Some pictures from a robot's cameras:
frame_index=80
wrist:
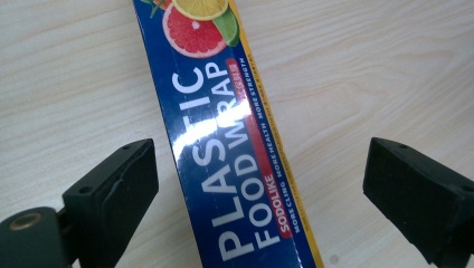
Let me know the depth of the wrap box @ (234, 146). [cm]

10.7

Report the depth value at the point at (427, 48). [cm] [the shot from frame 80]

21.9

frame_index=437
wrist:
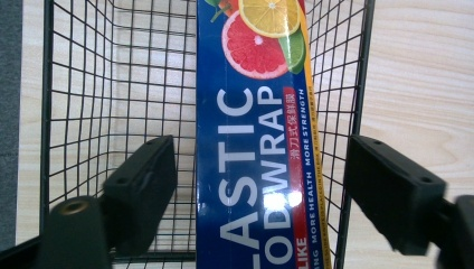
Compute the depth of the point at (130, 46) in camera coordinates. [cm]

17.7

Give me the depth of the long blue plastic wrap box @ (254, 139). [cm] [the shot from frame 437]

9.3

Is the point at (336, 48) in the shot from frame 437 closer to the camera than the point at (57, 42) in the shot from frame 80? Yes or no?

No

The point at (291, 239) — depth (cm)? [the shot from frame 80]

10.2

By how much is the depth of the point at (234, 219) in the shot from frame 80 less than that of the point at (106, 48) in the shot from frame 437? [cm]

7.3

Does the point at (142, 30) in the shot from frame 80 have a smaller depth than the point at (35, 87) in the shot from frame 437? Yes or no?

Yes

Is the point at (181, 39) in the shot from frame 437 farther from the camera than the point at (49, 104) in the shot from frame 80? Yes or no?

Yes

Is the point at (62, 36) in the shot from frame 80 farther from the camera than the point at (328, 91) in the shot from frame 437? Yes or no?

No

